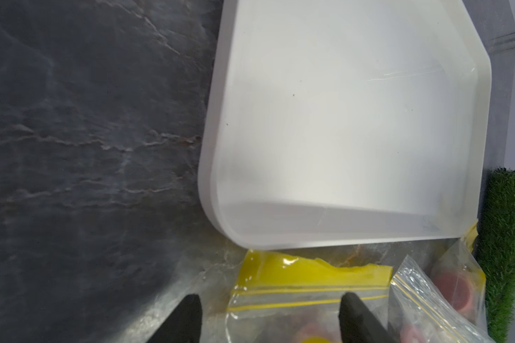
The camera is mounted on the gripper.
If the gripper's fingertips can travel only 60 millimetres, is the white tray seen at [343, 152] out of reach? yep
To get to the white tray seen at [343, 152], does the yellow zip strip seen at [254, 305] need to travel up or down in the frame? up
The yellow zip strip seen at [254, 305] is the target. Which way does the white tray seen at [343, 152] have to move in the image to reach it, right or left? left
